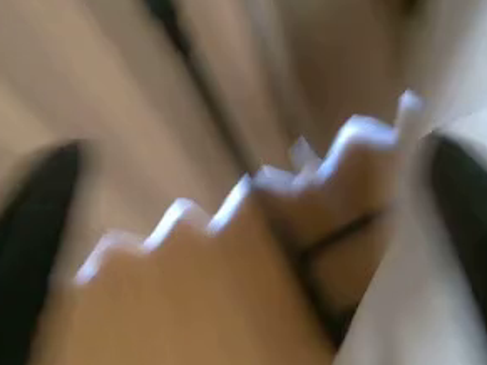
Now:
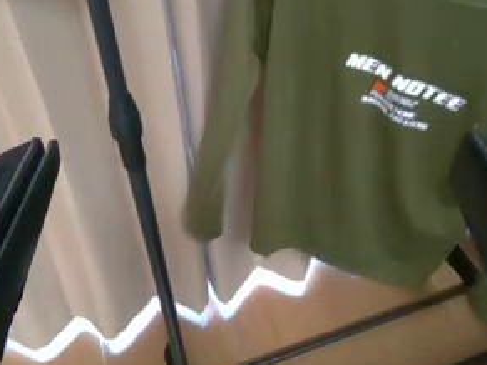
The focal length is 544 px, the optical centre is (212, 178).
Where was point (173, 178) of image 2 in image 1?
[237, 48]
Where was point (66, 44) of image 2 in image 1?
out of view
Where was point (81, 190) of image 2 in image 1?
[142, 81]
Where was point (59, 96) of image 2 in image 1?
out of view
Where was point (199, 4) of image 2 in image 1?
out of view
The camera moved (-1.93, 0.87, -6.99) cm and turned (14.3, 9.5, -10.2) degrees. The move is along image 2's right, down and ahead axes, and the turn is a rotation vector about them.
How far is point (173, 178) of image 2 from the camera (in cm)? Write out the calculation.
Match in image 1: (237, 48)
Lens distortion: small
Without the rotation = (237, 48) rotated by (-14.3, -9.5, 10.2) degrees = (157, 184)
Disparity in x = 157 - 173 = -16 px
Pixels from centre = 157 - 212 = -55 px
Depth = (focal length * move right - pixels from centre * move ahead) / disparity = (544 * (-1.93) - (-55) * (-6.99)) / (-16) = (-1049.92 - 384.45) / (-16) = -1434.37 / (-16) = 89.6 cm
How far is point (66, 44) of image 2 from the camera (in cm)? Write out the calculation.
Match in image 1: out of view, so can't triangulate
Depth ~ 71.0 cm
